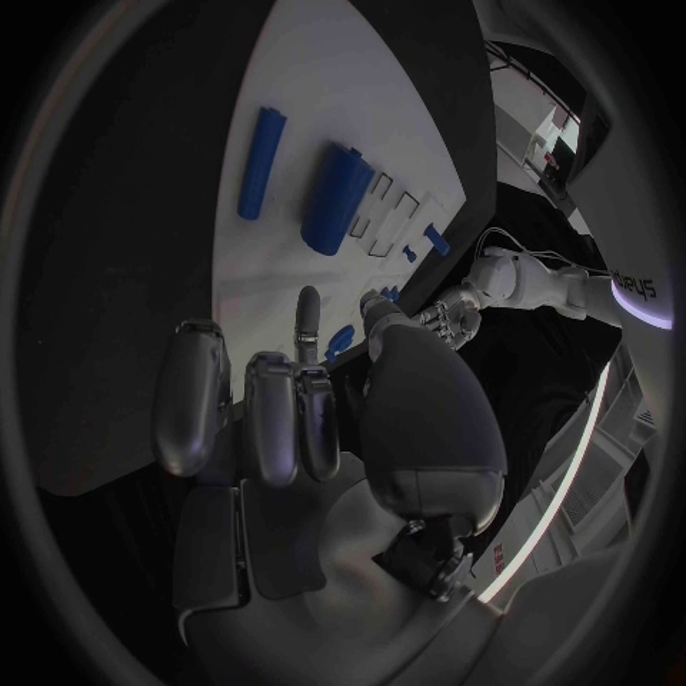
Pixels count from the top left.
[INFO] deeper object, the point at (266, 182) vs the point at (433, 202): point at (433, 202)
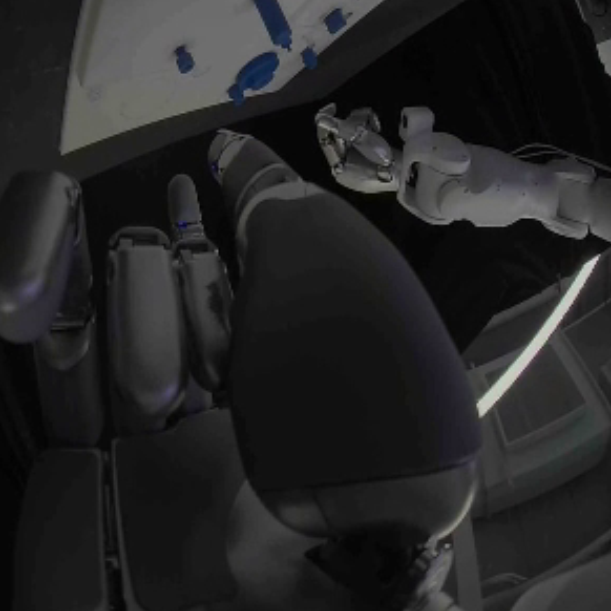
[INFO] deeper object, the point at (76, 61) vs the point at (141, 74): point at (141, 74)
